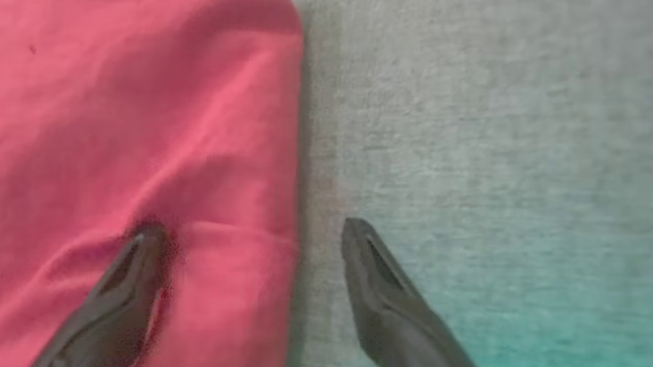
Along the viewing direction, how far away is pixel (12, 133)? Answer: about 9.1 centimetres
If you measured straight from pixel (504, 343) to pixel (421, 183) with a ruler, what would you get? Answer: about 3.5 centimetres
depth of pixel (576, 85) Answer: about 10.0 centimetres
